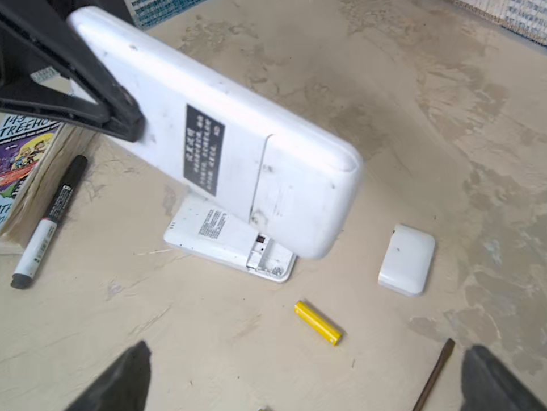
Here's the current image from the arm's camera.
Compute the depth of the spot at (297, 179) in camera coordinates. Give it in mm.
That's 138 mm.
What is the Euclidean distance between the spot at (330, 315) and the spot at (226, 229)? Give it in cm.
11.9 cm or so.
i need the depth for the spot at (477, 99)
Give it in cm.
40.7 cm or so.
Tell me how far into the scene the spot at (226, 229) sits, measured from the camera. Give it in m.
Looks like 0.370 m.
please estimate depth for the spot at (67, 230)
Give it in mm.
Roughly 431 mm.
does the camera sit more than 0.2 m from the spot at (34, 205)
Yep.
